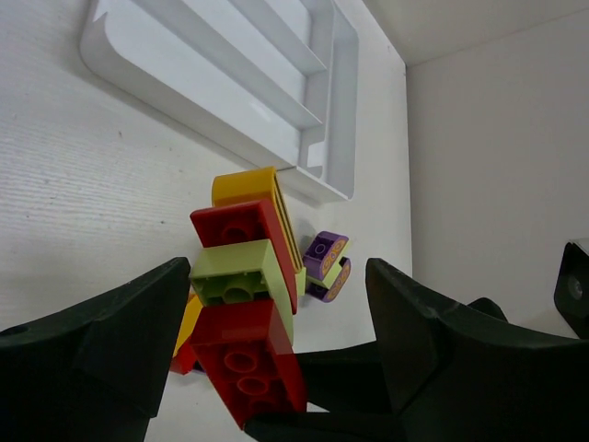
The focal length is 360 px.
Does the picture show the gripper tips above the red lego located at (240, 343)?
yes
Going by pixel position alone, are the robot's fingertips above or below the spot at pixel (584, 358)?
above
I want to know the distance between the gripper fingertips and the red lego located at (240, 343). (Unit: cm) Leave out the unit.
3.5
